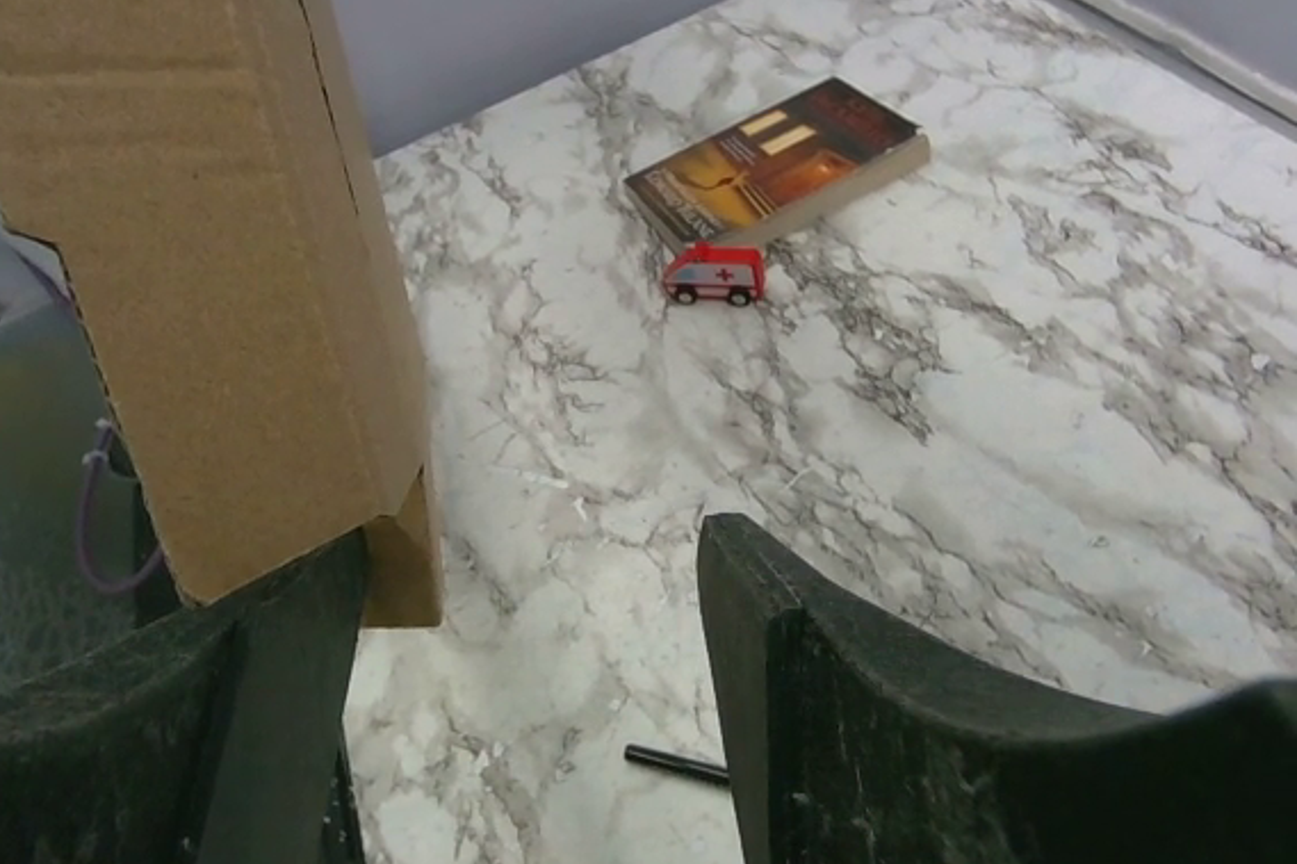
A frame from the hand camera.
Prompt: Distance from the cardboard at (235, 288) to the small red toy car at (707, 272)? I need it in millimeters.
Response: 522 mm

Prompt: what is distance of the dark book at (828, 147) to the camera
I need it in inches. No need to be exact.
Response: 27 in

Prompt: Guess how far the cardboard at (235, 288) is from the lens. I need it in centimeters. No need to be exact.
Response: 12 cm

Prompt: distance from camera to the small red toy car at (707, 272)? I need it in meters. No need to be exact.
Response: 0.62 m

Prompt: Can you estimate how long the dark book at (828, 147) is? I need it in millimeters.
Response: 201 mm

